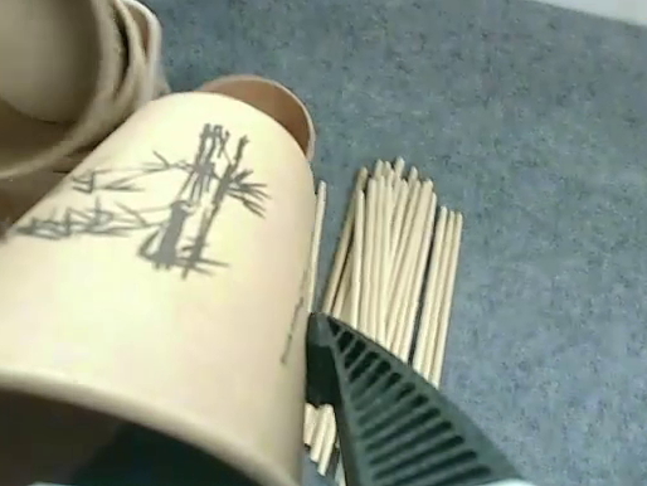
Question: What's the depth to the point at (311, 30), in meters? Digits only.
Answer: 0.428

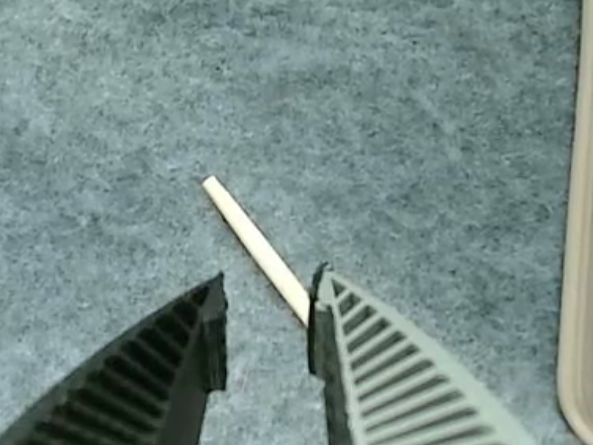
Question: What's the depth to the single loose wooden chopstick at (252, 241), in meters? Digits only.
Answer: 0.184

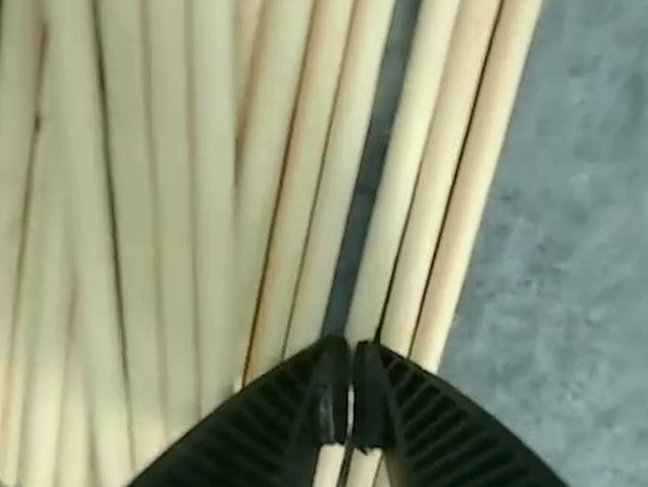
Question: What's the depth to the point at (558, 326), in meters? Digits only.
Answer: 0.119

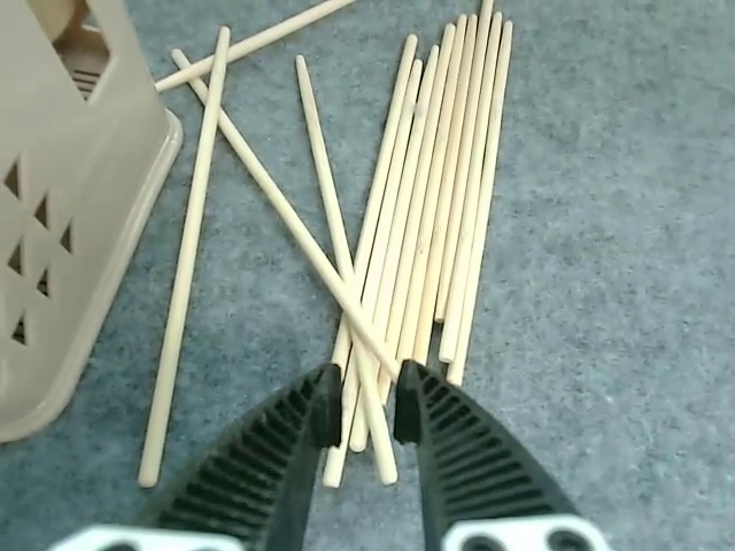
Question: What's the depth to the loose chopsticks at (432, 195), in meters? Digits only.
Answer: 0.214

